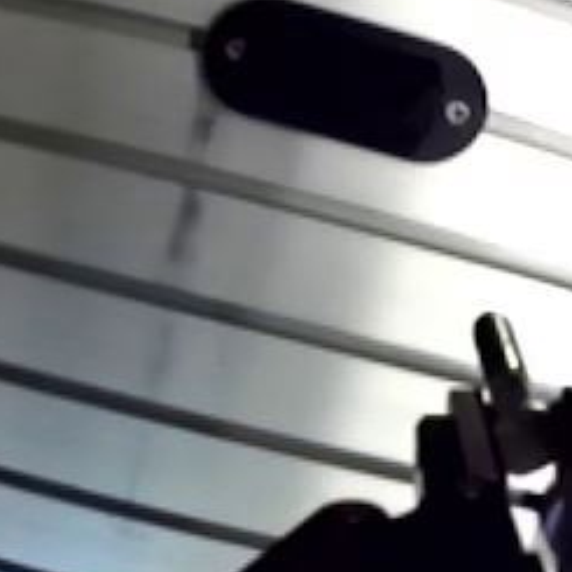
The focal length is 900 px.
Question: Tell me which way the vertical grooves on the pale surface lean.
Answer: The grooves aren't vertical; they run across, sloping down to the right.

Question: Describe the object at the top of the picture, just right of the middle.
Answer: It is a black, pill-shaped plate with a screw-like fastener near each end.

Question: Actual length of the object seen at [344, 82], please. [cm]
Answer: about 10.7 centimetres

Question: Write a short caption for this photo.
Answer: A dark rounded plate and a silhouetted mechanism are seen against a pale, grooved surface.

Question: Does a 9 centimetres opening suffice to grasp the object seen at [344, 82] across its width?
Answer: yes

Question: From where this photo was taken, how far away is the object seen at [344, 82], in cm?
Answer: about 30.9 centimetres

